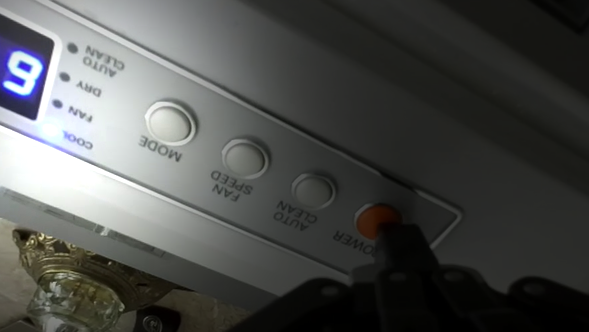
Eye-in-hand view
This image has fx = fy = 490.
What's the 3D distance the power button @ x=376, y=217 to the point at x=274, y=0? roughly 78 millimeters
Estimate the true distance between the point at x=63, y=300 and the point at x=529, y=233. roughly 575 millimeters
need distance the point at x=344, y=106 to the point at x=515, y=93 roughly 56 millimeters
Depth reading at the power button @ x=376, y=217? roughly 168 millimeters
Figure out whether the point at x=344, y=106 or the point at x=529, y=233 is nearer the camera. the point at x=344, y=106
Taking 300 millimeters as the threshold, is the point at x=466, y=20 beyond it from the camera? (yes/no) no
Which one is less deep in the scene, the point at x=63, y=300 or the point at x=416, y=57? the point at x=416, y=57
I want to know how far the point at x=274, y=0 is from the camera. roughly 137 millimeters
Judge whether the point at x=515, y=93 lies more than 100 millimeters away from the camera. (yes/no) yes
